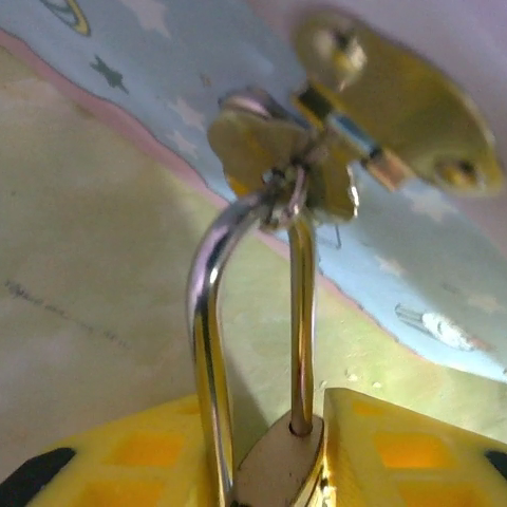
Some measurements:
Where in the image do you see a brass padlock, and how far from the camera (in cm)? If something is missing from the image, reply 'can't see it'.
(275, 469), 8 cm
